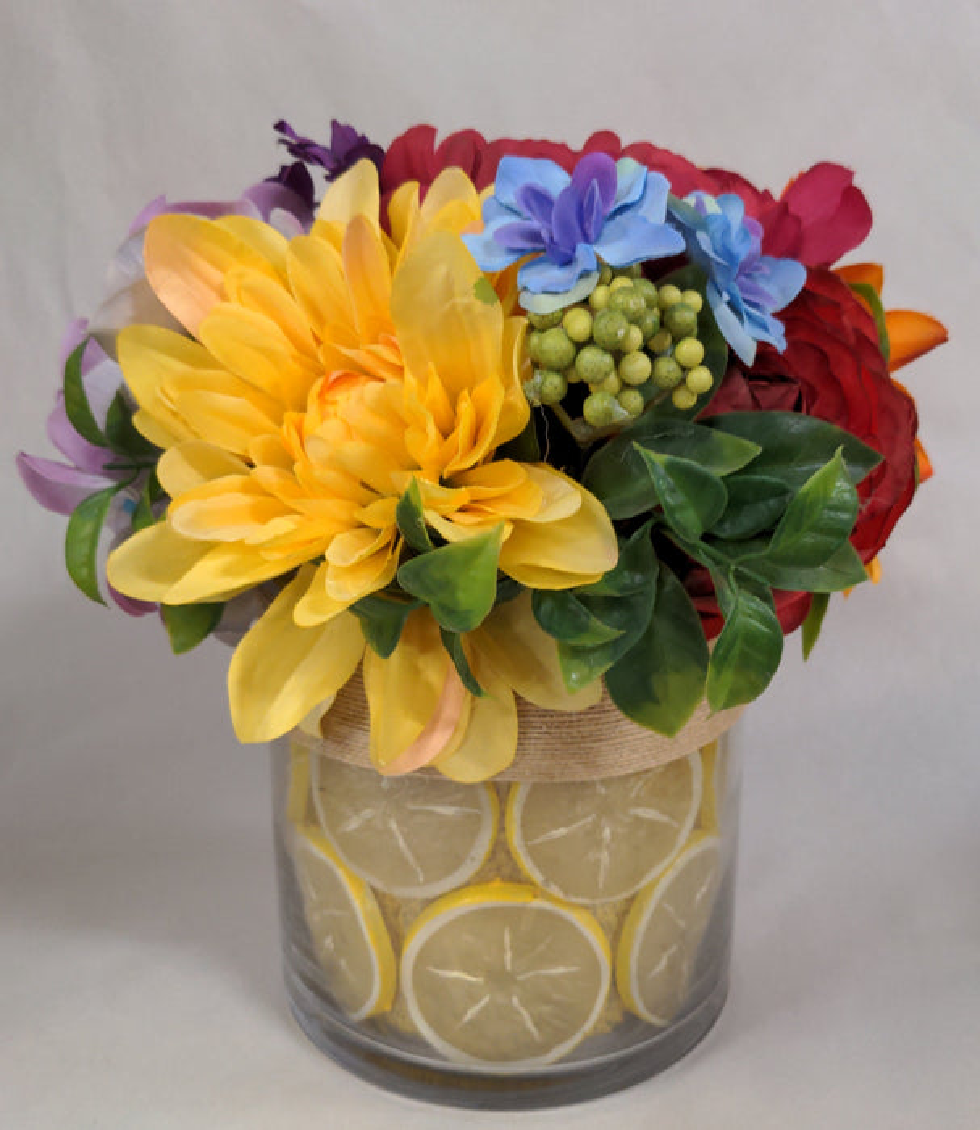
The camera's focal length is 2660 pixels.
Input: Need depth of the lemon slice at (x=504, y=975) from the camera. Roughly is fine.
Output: 74 centimetres.
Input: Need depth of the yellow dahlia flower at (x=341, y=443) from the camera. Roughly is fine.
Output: 66 centimetres.
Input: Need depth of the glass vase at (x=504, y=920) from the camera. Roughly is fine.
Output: 74 centimetres.
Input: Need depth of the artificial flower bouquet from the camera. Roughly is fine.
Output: 66 centimetres.
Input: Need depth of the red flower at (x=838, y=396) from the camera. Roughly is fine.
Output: 69 centimetres.
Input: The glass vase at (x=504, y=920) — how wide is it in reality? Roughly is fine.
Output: 13 centimetres.
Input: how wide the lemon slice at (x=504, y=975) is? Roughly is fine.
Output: 6 centimetres.
